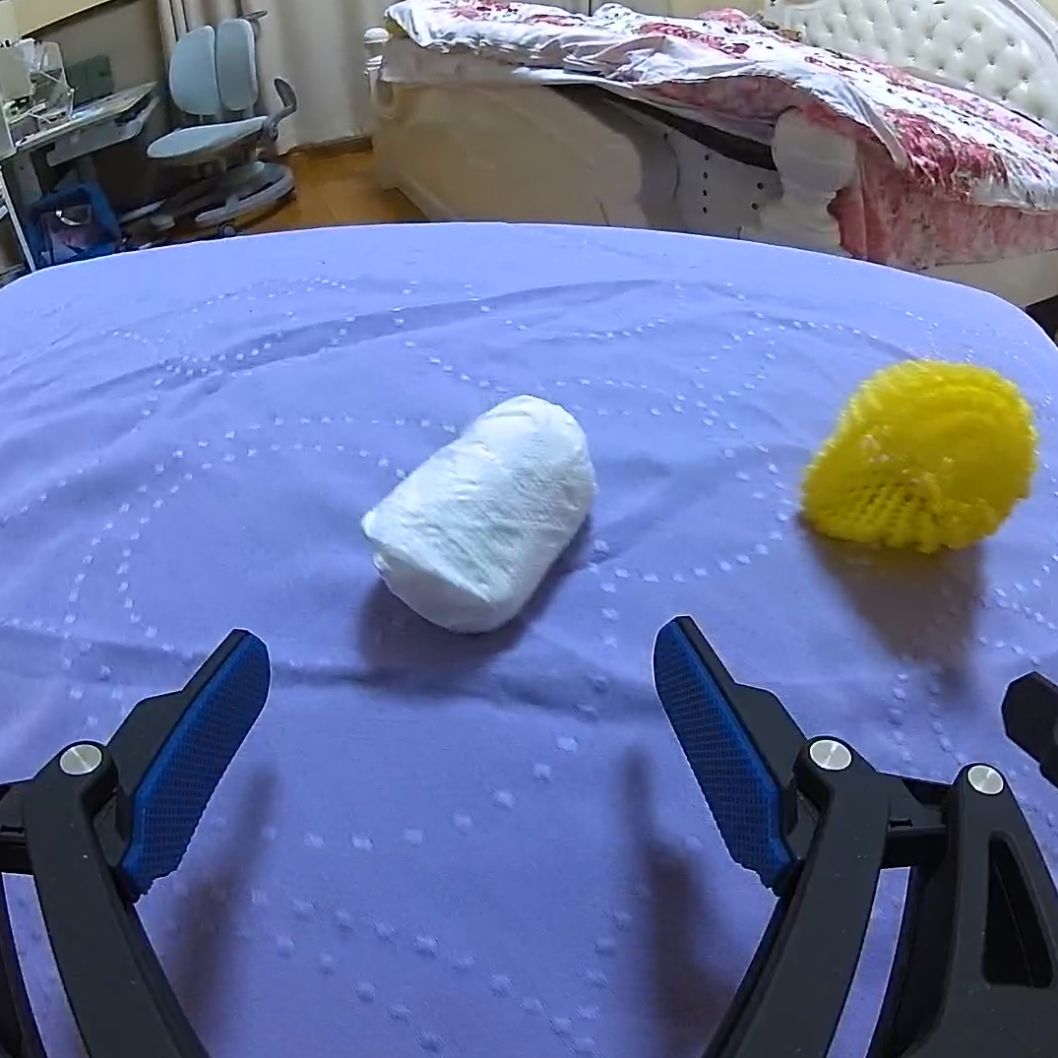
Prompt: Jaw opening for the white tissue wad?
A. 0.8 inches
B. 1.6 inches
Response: B

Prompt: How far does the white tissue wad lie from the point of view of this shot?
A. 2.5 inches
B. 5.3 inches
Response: B

